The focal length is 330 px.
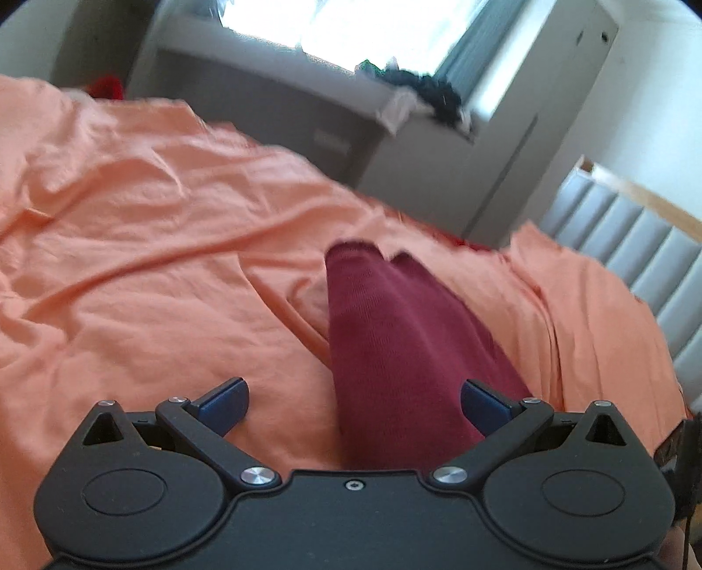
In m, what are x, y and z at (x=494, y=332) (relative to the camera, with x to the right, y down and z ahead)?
(0.167, 0.037, 0.375)

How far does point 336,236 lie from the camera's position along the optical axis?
0.442 m

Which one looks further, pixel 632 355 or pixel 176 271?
pixel 632 355

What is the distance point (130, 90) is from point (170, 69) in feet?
1.358

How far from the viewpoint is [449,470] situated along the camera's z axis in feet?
0.204

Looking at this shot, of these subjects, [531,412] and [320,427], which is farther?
[320,427]

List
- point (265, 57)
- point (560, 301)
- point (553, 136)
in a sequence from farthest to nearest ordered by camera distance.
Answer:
point (553, 136), point (265, 57), point (560, 301)

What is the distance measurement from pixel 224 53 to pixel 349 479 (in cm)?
183.2

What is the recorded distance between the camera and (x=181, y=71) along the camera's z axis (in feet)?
4.834

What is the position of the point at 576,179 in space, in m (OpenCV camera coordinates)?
(1.045, -0.582, 1.226)

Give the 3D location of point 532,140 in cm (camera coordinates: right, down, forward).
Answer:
(107.8, -99.3, 162.0)

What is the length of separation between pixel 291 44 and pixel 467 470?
182.5 centimetres

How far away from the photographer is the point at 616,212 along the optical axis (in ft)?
3.248

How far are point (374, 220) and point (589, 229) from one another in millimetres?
1127

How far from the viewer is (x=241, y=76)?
162.6 centimetres

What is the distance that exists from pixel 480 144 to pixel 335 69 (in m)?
0.897

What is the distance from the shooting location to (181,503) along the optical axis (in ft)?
0.154

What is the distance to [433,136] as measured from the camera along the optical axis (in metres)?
1.569

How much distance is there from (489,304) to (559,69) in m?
2.045

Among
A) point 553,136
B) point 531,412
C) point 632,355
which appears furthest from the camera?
point 553,136

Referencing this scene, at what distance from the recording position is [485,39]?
1577 millimetres

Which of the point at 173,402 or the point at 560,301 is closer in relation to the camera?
the point at 173,402

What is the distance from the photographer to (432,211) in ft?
6.016
